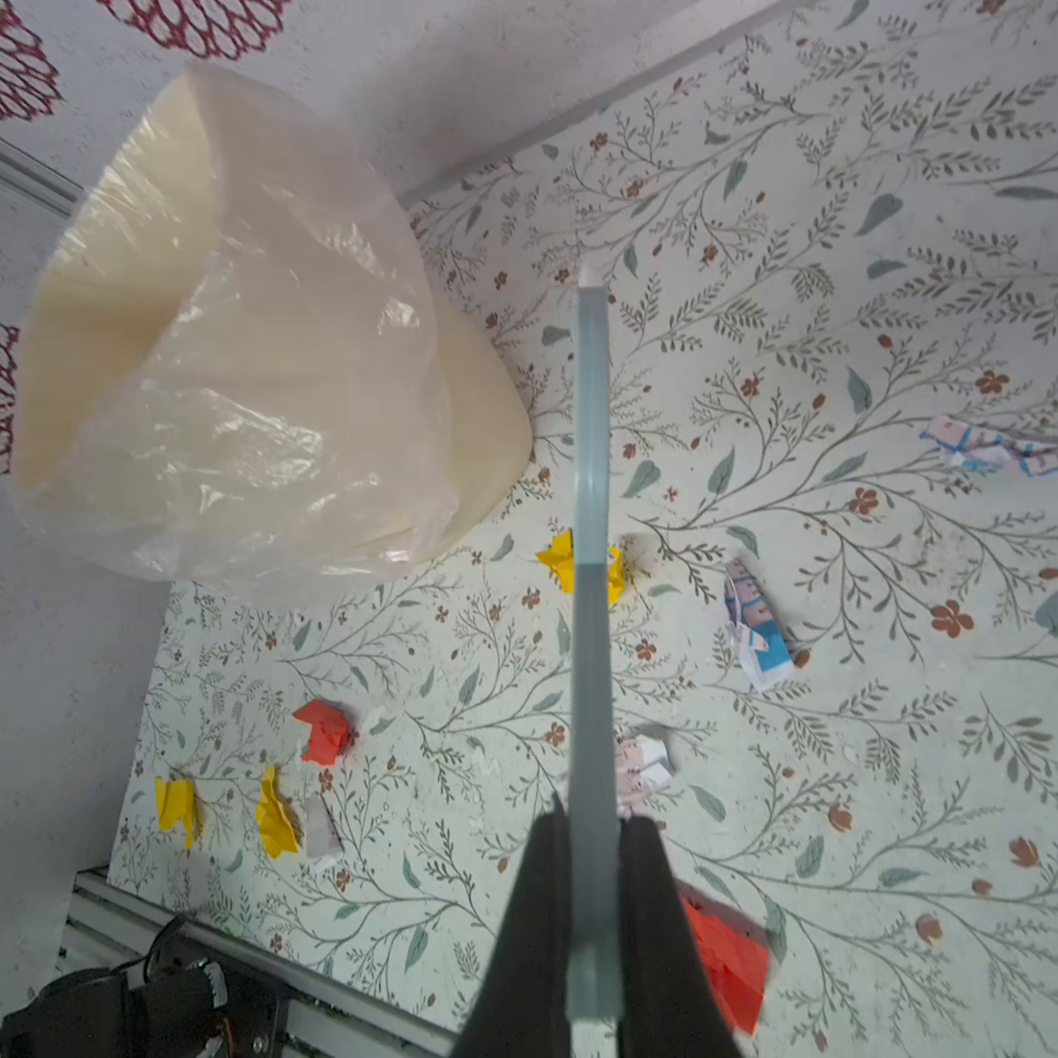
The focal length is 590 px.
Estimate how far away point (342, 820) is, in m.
0.503
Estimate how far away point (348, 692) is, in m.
0.535
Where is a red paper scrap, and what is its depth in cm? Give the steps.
Pixel: (330, 725)
Edges: (317, 700), (330, 764)
Size in pixels = sqrt((330 - 317)^2 + (764 - 700)^2) = 65 px
Real size: about 5.5 cm
Depth = focal length * real size / size in pixels = 590 * 5.5 / 65 = 49.9 cm
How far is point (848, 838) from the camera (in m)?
0.315
